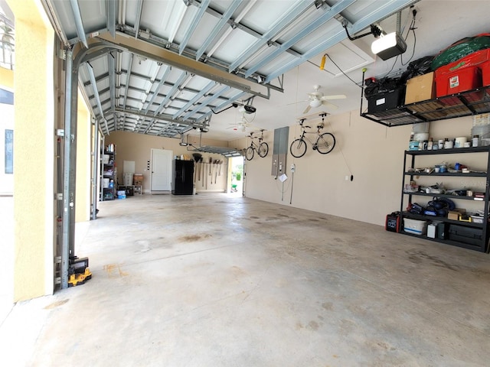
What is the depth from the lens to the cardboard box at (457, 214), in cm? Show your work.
Edge pixels: (447, 212), (466, 213)
Real size parallel to the image plane ≈ 33.8 cm
Size in pixels = √((466 - 447)² + (213 - 212)²) = 19 px
Focal length ≈ 210 px
Distance from the camera = focal length × real size / size in pixels = 210 × 33.8 / 19 = 373.6 cm
